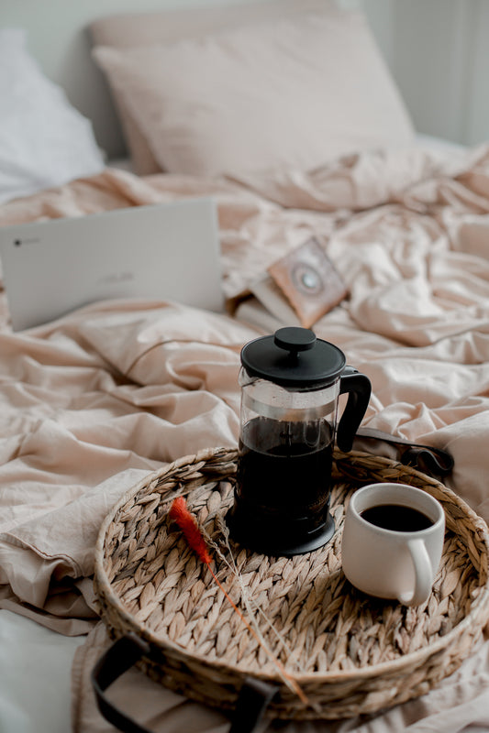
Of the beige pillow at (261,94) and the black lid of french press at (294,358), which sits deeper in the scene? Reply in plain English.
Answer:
As for the beige pillow at (261,94) and the black lid of french press at (294,358), the farther away is the beige pillow.
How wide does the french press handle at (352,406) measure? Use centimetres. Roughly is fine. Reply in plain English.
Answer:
A gripper closing on the french press handle at (352,406) needs an opening of about 2 centimetres.
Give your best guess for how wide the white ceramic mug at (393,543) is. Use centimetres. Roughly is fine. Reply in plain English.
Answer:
The white ceramic mug at (393,543) has a width of 9 centimetres.
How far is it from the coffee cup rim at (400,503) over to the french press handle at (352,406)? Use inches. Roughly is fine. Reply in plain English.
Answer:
Measured in 3D, the distance from the coffee cup rim at (400,503) to the french press handle at (352,406) is 5 inches.
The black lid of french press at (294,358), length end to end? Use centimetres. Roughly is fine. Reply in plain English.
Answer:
At full length, the black lid of french press at (294,358) measures close to 10 centimetres.
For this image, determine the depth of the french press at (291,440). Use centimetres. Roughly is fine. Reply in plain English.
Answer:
The distance from the camera to the french press at (291,440) is 110 centimetres.
